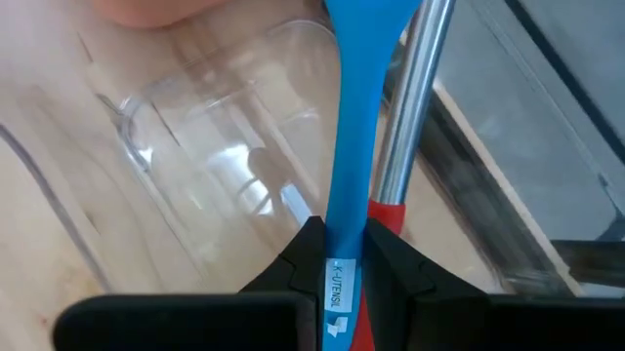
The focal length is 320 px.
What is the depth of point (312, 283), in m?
0.062
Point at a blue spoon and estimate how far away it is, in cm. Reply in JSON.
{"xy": [369, 20], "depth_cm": 8.1}
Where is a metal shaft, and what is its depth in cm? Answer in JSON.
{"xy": [415, 82], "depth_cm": 12.3}
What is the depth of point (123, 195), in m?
0.166
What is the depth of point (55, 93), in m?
0.168
